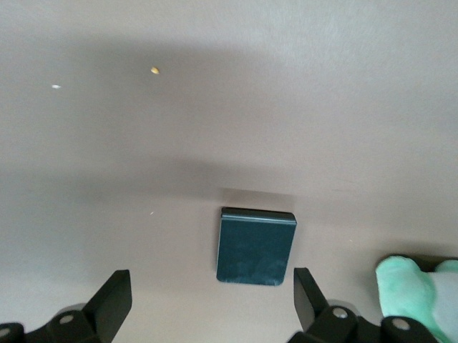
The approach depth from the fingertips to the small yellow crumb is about 2.8 in.
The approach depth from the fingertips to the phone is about 4.1 in.
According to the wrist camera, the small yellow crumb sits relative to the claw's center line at 5.2 in up.
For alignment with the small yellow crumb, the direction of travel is left.
